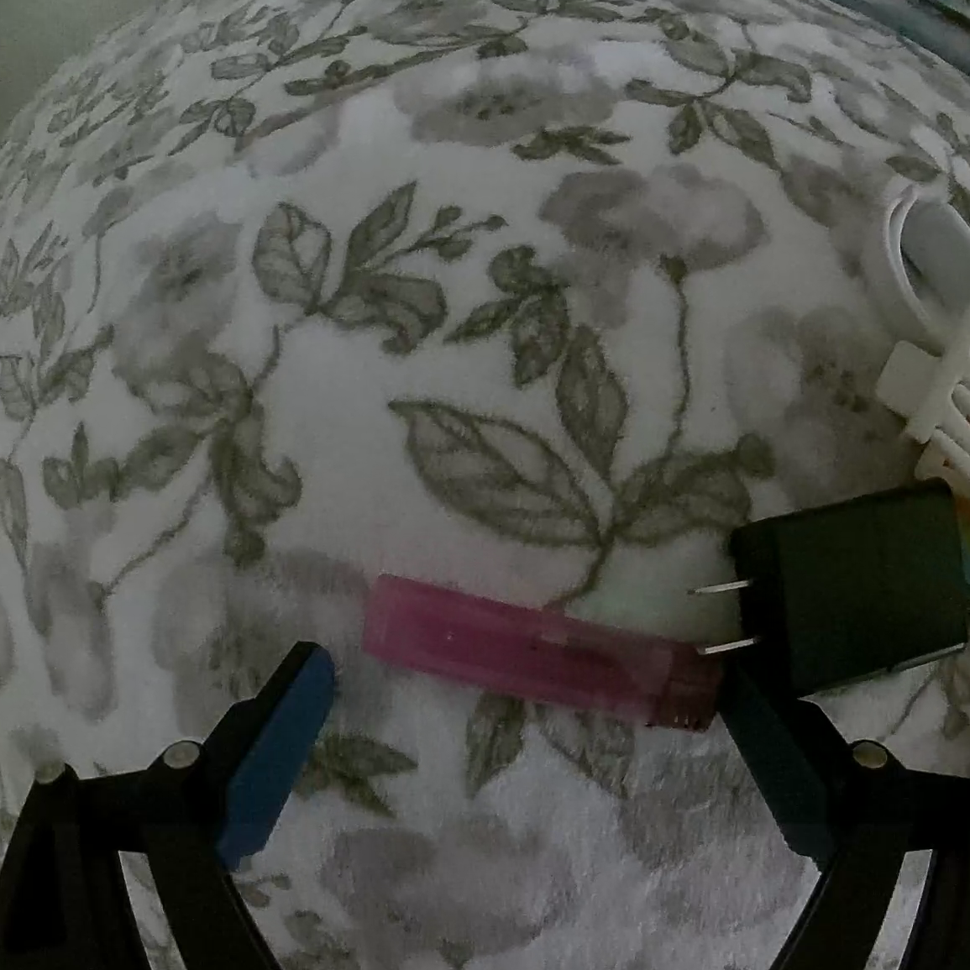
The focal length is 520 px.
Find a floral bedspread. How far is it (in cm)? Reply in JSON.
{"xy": [455, 261], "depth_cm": 13.0}
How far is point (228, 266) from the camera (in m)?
0.133
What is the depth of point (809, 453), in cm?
11.9
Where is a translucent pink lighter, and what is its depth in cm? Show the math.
Pixel: (539, 656)
Edge pixels: (531, 700), (551, 611)
Size in the image = sqrt((551 - 531)^2 + (700 - 611)^2) = 91 px
Actual size: about 2.0 cm
Distance = focal length * actual size / size in the image = 520 * 2.0 / 91 = 11.4 cm
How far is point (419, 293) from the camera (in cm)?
12.9
